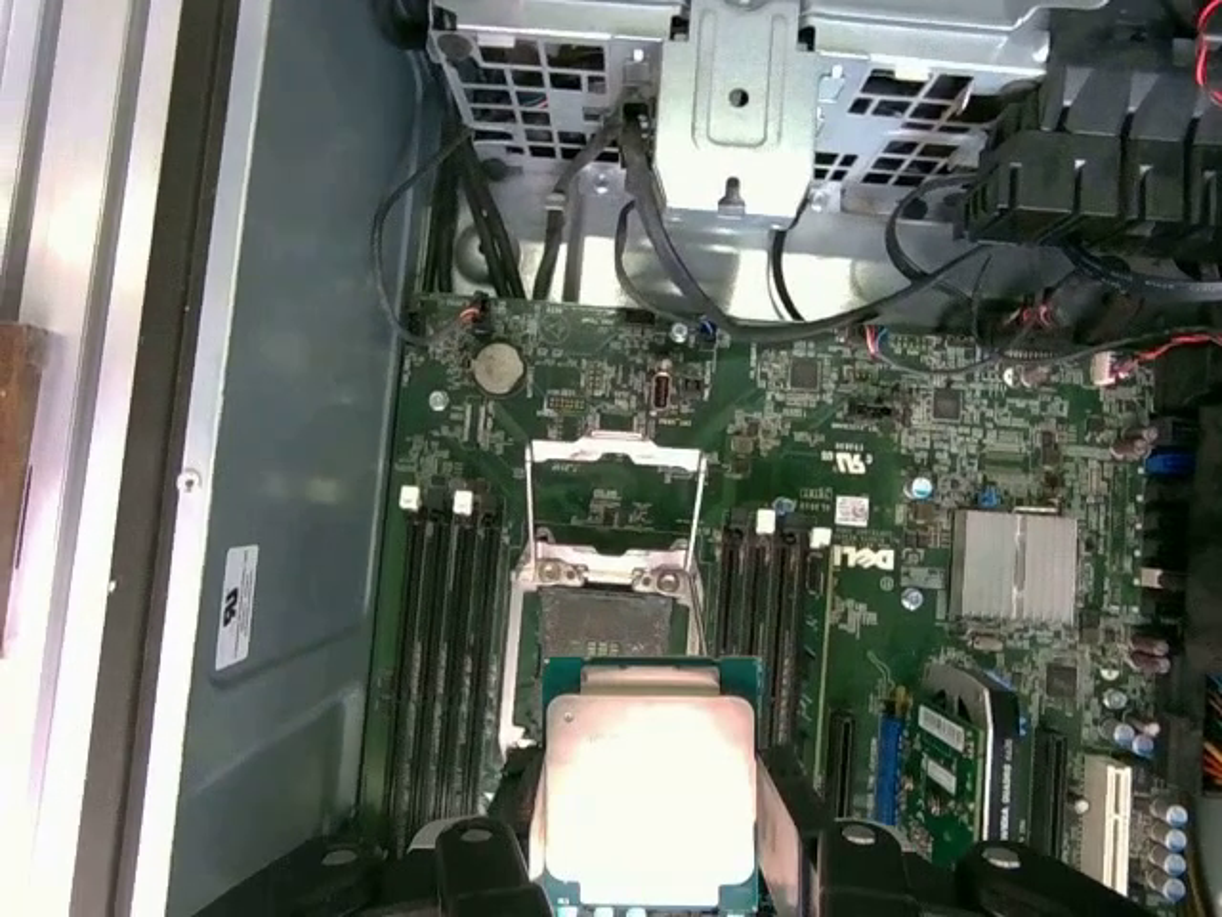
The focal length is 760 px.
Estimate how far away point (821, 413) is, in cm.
30.4
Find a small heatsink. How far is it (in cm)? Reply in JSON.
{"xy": [1012, 562], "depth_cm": 28.9}
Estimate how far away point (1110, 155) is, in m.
0.234
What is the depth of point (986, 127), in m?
0.264
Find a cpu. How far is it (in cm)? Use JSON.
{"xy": [648, 791], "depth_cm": 15.1}
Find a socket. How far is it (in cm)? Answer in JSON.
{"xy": [602, 619], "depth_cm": 29.5}
